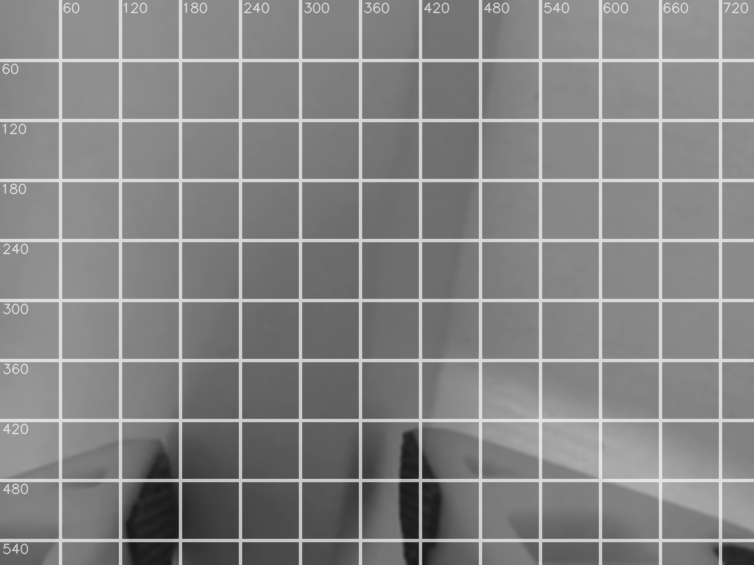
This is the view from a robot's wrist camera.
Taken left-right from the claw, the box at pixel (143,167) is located 2 centimeters to the left.
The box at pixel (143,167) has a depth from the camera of 9 centimeters.
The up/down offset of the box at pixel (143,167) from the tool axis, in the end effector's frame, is 3 centimeters up.
